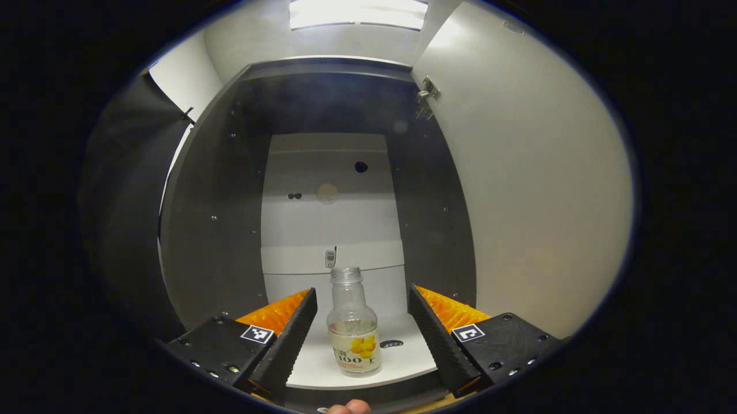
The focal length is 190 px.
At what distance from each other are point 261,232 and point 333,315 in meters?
0.305

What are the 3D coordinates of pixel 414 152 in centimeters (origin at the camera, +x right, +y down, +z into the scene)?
(9.9, -12.7, 35.1)

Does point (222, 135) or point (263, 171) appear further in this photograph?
point (263, 171)

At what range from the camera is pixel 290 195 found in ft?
1.408

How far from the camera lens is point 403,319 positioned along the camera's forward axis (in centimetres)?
37.5

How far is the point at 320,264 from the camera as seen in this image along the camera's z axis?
15.84 inches

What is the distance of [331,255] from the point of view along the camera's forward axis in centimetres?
41.3

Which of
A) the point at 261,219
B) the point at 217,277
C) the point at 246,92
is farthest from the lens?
the point at 261,219

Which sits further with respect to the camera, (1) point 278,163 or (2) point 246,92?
(1) point 278,163

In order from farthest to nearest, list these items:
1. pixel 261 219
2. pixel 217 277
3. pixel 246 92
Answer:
pixel 261 219
pixel 246 92
pixel 217 277

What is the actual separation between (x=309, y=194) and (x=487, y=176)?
38.4 centimetres

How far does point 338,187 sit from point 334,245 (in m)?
0.164

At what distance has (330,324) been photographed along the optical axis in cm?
18.4

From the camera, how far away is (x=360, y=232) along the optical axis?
44.2 cm

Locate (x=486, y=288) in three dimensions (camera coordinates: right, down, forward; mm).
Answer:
(145, 111, 168)

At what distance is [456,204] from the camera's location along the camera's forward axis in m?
0.237

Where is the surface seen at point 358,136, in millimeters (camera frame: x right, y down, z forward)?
(-23, -241, 512)

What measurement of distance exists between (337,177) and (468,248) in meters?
0.360

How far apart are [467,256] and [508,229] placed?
3.18 inches

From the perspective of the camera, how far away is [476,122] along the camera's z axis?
175mm

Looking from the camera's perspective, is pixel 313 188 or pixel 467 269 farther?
pixel 313 188

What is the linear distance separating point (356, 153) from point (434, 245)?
348 mm

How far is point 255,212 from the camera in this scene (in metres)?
0.368
